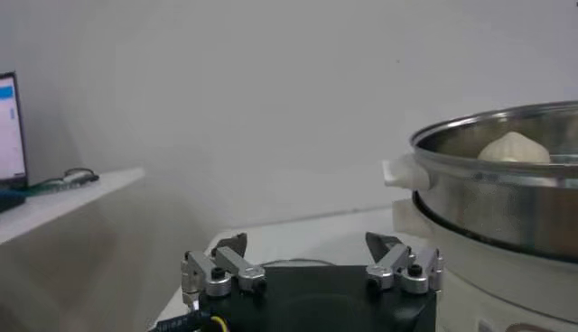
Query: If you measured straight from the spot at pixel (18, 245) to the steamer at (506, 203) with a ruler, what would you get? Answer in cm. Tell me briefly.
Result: The spot at pixel (18, 245) and the steamer at (506, 203) are 113.1 cm apart.
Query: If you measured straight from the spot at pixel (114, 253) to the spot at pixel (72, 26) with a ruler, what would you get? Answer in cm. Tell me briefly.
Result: The spot at pixel (114, 253) and the spot at pixel (72, 26) are 57.3 cm apart.
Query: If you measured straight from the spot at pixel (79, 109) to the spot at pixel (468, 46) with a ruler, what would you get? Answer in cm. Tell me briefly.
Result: The spot at pixel (79, 109) and the spot at pixel (468, 46) are 89.5 cm apart.
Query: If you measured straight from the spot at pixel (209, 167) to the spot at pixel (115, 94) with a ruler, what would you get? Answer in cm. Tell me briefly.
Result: The spot at pixel (209, 167) and the spot at pixel (115, 94) are 28.0 cm apart.
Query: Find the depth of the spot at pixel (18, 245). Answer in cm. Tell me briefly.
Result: Relative to the camera, the spot at pixel (18, 245) sits at a depth of 83.0 cm.
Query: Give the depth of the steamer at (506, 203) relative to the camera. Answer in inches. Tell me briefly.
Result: The range from the camera to the steamer at (506, 203) is 9.0 in.
